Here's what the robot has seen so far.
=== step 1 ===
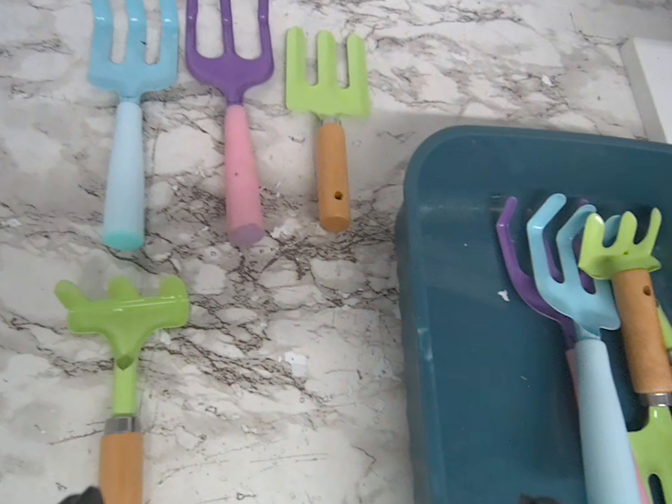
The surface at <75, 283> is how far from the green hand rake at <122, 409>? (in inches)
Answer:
3.4 inches
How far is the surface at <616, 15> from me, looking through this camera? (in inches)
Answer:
19.5 inches
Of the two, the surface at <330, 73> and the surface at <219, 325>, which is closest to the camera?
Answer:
the surface at <219, 325>
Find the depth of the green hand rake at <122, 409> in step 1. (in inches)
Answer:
9.6 inches
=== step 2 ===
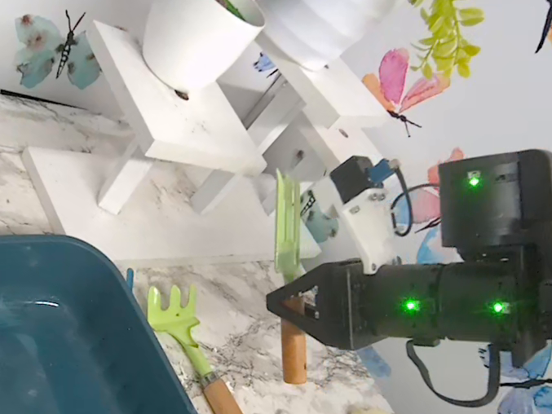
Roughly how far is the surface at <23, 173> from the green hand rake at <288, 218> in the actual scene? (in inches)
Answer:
11.3 inches
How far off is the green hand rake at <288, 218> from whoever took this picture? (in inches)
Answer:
19.0 inches
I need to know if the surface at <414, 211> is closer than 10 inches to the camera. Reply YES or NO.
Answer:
NO
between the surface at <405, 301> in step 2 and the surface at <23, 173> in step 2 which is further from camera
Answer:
the surface at <23, 173> in step 2
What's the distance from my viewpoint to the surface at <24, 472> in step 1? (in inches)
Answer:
9.1 inches
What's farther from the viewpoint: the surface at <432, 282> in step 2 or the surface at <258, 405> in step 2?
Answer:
the surface at <258, 405> in step 2
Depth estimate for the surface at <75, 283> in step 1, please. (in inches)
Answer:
10.8 inches
